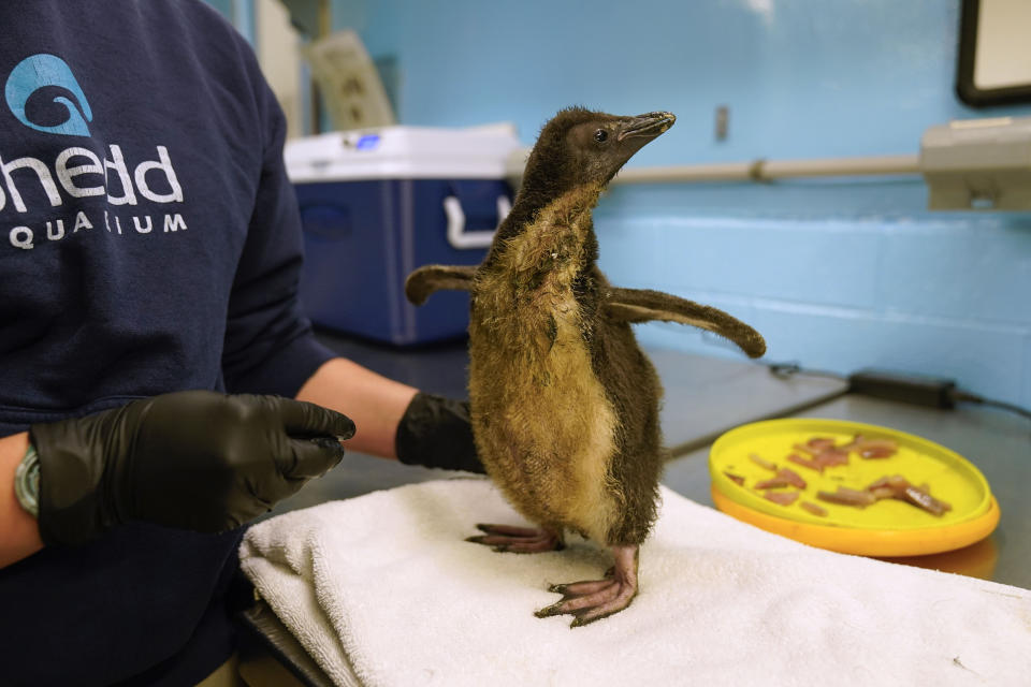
Q1. Guess how far the black rubber glove at (x=180, y=462) is from the lens.
[A] 56.7 cm [B] 36.1 cm
A1. A

Q2. what is distance of the dark blue sleeve at (x=271, y=279) to the camera
[A] 156.8 cm [B] 79.0 cm
A2. B

Q3. depth of point (x=460, y=175) relative to point (x=172, y=352), how much more
[A] 70.0 cm [B] 35.1 cm
A3. A

Q4. How far back from the lens is the blue cooler at (x=395, y=223)?
[A] 28.2 cm [B] 131.4 cm [C] 60.8 cm
A4. B

Q5. the depth at point (x=543, y=307)?
[A] 28.5 cm [B] 6.3 cm [C] 60.4 cm [D] 13.4 cm
A5. C

Q6. how far away is point (x=371, y=198) from the camera in this shot
[A] 188.0 cm [B] 265.0 cm [C] 94.6 cm [D] 133.4 cm
A6. D

Q7. Between the blue cooler at (x=395, y=223) and the black rubber glove at (x=180, y=462), how far is it?
[A] 78.4 cm [B] 258.1 cm [C] 142.2 cm
A7. A

